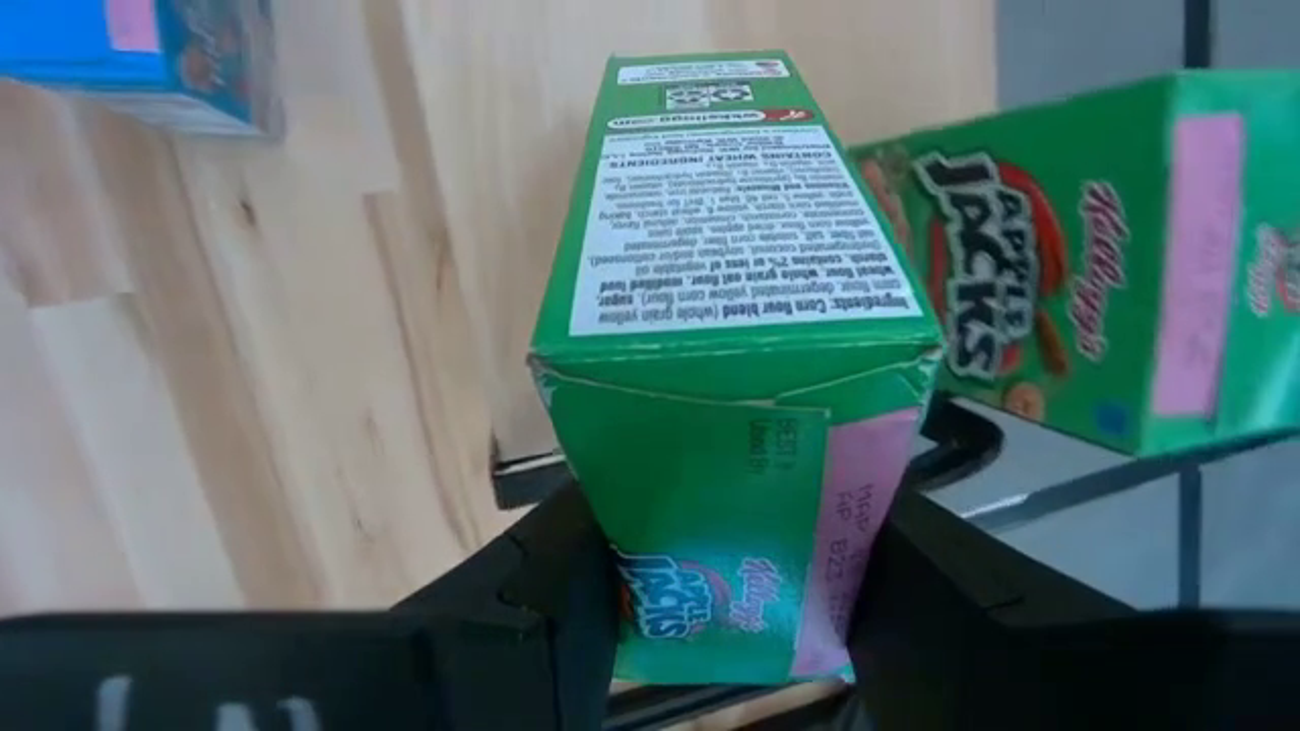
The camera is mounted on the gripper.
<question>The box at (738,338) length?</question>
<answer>10.1 cm</answer>
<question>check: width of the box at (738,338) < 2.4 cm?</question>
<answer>No</answer>
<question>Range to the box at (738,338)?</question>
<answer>6.1 cm</answer>
